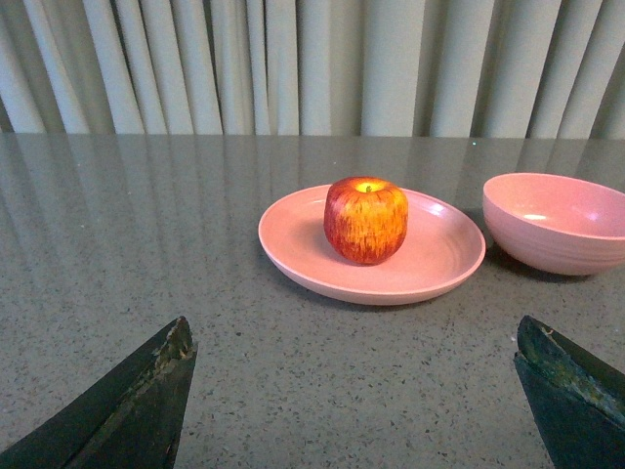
So is the apple at (365, 215) left of the fingers, or right of them? Reply in plain English.

To reach the apple at (365, 215), the hand has to go right.

is the plate at (441, 251) more right than the gripper fingers
(Y/N)

Y

From the camera, how far is the apple at (365, 215)? Reply in plain English.

Looking through the camera, the apple at (365, 215) is about 29.7 cm away.

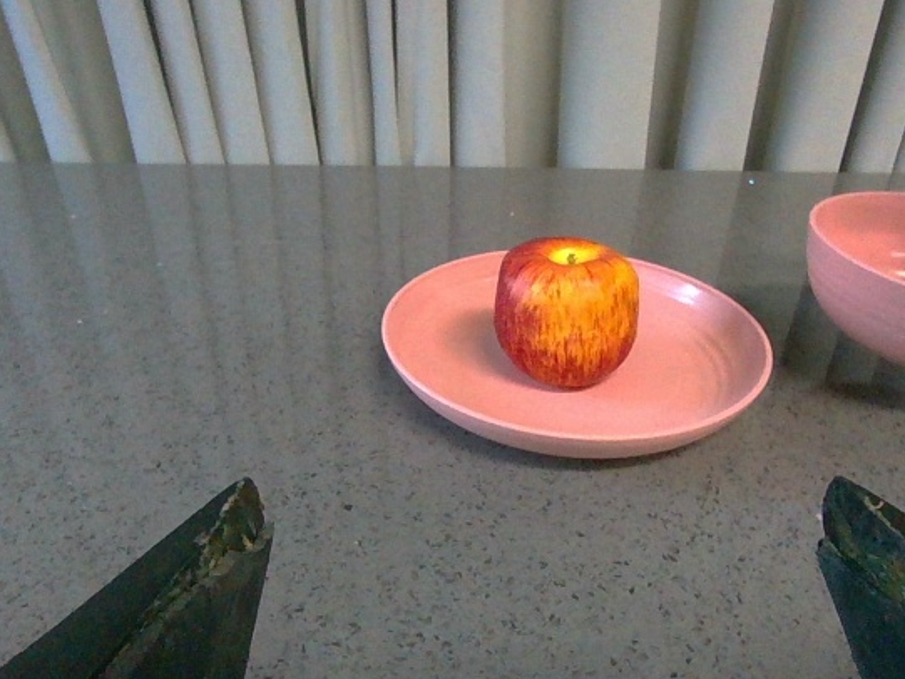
So is the plate at (696, 367) left of the fingers, or right of them? Reply in plain English.

To reach the plate at (696, 367), the hand has to go right.

is the apple at (566, 300) more right than the gripper fingers
(Y/N)

Y

From the camera, how far is the apple at (566, 300)? Reply in plain English.

Looking through the camera, the apple at (566, 300) is about 29.5 cm away.

